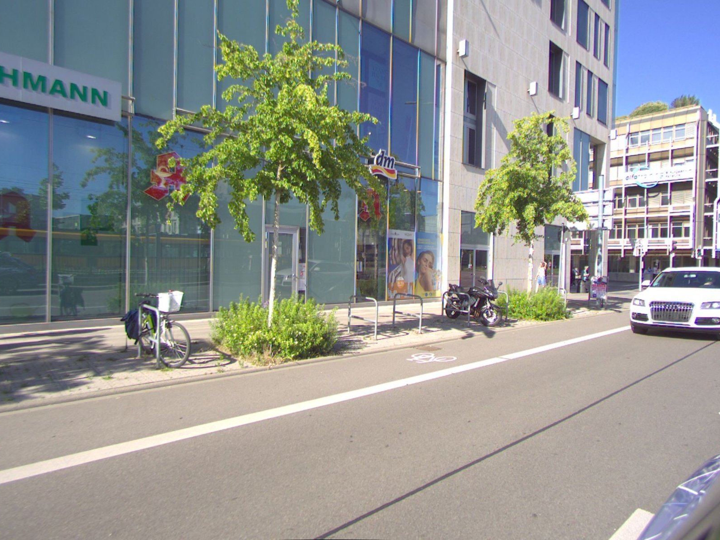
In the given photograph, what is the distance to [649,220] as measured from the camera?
61.1m

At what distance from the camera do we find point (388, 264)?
51.1 ft

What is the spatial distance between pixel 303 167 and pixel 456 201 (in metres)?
11.2

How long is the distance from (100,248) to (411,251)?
1029cm

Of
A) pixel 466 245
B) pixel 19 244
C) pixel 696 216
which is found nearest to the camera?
pixel 19 244

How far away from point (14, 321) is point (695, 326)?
14225 millimetres

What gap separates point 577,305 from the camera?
18.0 meters

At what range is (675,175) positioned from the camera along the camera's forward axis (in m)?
57.6

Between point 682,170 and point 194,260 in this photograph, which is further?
point 682,170

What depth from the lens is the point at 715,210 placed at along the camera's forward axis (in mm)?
56686

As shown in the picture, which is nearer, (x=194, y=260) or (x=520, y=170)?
(x=194, y=260)

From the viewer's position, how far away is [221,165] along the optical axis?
285 inches

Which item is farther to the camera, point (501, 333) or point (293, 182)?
point (501, 333)

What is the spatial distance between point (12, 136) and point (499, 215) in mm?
13498

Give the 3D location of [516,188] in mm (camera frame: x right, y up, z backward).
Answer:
(4840, 2445, -14128)

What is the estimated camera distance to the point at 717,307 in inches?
396

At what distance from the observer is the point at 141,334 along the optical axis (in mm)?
6947

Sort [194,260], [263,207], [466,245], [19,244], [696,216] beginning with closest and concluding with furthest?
[19,244] → [194,260] → [263,207] → [466,245] → [696,216]

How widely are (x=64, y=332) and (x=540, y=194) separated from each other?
1463 centimetres

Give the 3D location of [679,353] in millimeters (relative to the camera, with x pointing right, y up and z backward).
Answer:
(5774, -1443, -8468)

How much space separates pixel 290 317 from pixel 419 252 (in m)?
9.61

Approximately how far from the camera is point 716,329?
10.2 m

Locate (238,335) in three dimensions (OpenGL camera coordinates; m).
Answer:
(-1.97, -1.01, -7.14)
